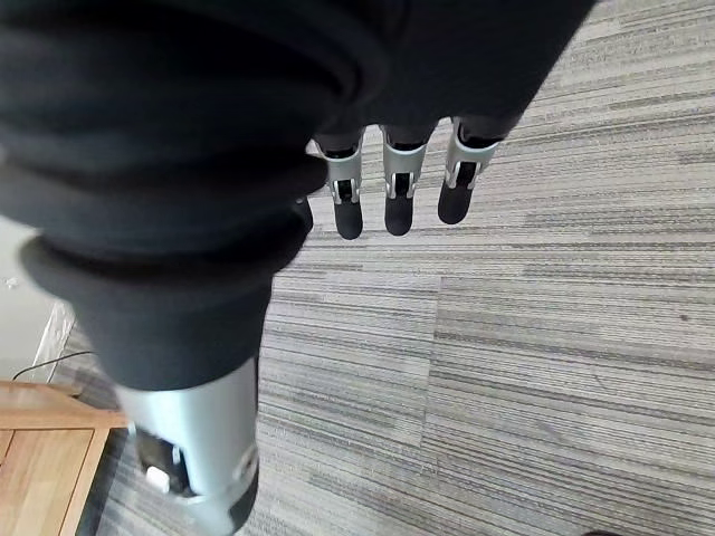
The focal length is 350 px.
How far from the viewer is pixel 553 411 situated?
48.1cm

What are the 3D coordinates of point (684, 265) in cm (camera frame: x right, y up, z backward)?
(45.3, 2.6, -46.2)

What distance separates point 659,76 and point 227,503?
804 mm

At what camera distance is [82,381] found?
38.40 inches

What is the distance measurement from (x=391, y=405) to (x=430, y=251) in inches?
11.01

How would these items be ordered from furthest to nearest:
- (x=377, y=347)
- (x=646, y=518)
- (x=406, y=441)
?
(x=377, y=347) → (x=406, y=441) → (x=646, y=518)

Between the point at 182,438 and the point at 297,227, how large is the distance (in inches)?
1.93

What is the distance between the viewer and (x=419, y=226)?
0.671 metres

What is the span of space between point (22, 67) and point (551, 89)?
79.1cm

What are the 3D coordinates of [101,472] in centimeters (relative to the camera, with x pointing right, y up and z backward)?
(-58.0, -45.6, -85.6)

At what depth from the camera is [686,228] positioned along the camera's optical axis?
474 millimetres

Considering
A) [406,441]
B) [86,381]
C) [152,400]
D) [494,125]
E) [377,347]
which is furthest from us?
[86,381]

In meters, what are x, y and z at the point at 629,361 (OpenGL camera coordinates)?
(0.375, -0.099, -0.459)

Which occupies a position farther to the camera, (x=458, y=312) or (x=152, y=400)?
(x=458, y=312)

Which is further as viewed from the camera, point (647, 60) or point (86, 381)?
point (86, 381)

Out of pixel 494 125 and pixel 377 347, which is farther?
pixel 377 347

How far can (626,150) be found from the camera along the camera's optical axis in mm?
541

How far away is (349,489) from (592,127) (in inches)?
27.95

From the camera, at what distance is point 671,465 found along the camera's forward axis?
40.9 cm

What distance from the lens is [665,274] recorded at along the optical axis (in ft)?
1.542

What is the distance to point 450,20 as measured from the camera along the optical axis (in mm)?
56

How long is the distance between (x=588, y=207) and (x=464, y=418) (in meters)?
0.373

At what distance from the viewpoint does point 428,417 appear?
1.818 feet
